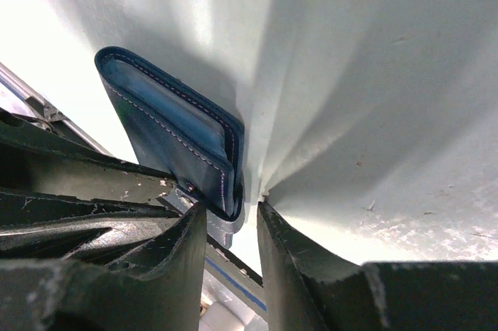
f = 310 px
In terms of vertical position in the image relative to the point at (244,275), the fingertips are further up.
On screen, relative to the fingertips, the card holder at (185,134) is higher.
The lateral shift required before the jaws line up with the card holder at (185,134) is 1.7cm to the left.
